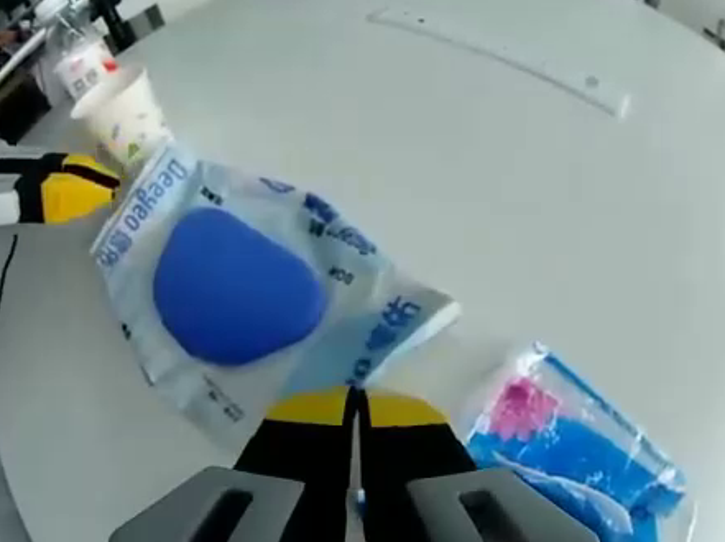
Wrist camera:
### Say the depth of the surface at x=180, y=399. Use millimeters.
150 mm from the camera.

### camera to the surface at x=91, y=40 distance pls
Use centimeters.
About 17.4 cm from the camera.

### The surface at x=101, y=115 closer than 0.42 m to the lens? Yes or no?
Yes.

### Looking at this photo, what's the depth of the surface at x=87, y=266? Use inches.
Somewhere near 7.9 in.

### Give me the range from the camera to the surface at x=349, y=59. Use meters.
Its depth is about 0.283 m.

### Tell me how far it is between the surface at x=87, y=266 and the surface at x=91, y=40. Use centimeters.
Somewhere around 19.3 cm.

